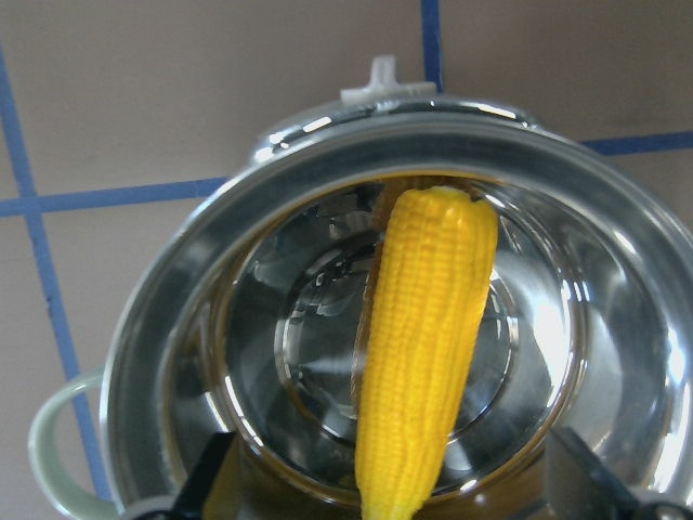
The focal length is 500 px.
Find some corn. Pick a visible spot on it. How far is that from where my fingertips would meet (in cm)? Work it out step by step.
Where the fingertips would meet: at (388, 441), depth: about 16.0 cm
Corn: at (439, 248), depth: about 20.9 cm
Ahead = object depth - fingertip depth = 20.9 - 16.0 = 4.9 cm
Right of the fingertips: about 2.5 cm
Down from the fingertips: about -6.3 cm
Straight-line distance = sqrt(ahead^2 + right^2 + down^2) = sqrt(4.9^2 + 2.5^2 + (-6.3)^2) = 8.4 cm
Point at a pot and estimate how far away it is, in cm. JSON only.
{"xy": [236, 333], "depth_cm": 25.1}
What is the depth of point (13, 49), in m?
0.270
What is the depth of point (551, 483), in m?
0.142
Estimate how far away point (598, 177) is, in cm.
16.9
